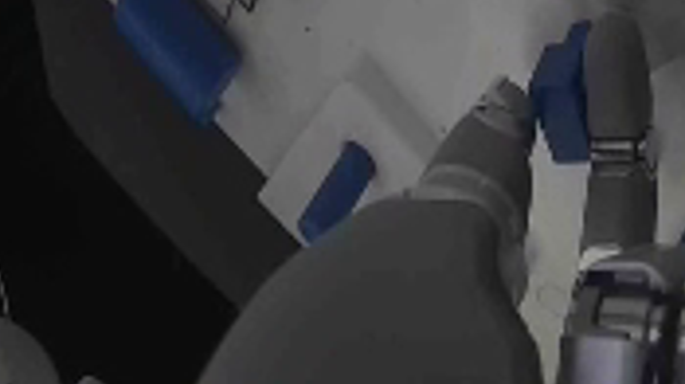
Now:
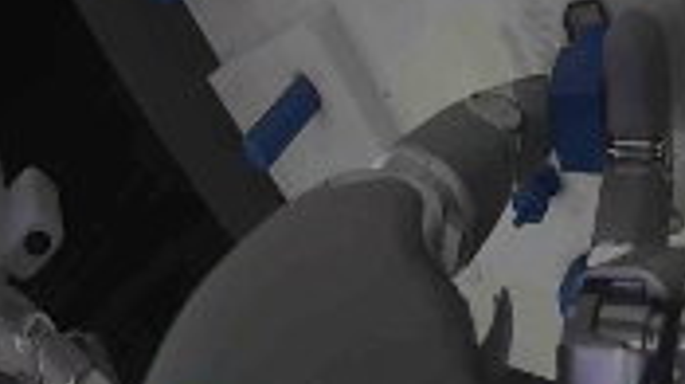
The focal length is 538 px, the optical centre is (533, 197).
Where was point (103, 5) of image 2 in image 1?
[148, 175]
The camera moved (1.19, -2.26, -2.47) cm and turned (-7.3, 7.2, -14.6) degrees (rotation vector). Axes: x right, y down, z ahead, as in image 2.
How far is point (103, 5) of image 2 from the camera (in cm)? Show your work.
Match in image 1: (148, 175)
Lens distortion: too large to triangulate
Estimated depth ≈ 42.1 cm
